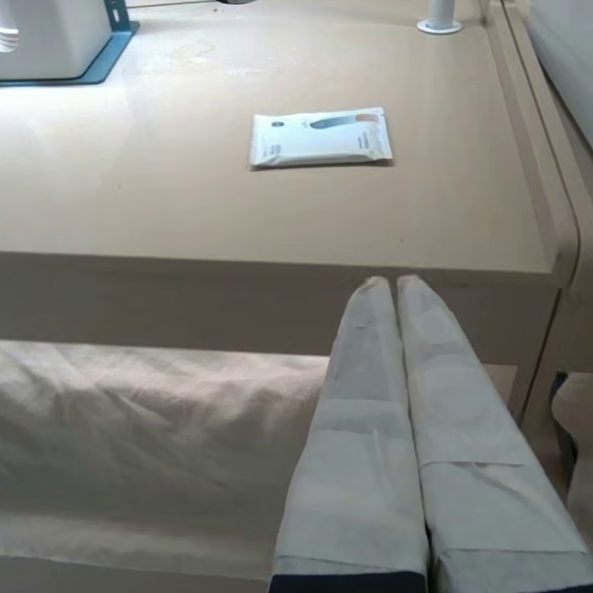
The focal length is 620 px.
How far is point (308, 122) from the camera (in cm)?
58.7
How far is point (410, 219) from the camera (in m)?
0.477
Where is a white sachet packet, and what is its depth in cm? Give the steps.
Location: (338, 136)
Endpoints: (251, 142), (387, 134)
Size in the image = sqrt((387 - 251)^2 + (142 - 134)^2) = 136 px
Physical size: about 12.3 cm
Depth = focal length * physical size / size in the image = 620 * 12.3 / 136 = 56.1 cm
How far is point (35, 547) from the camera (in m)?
0.836
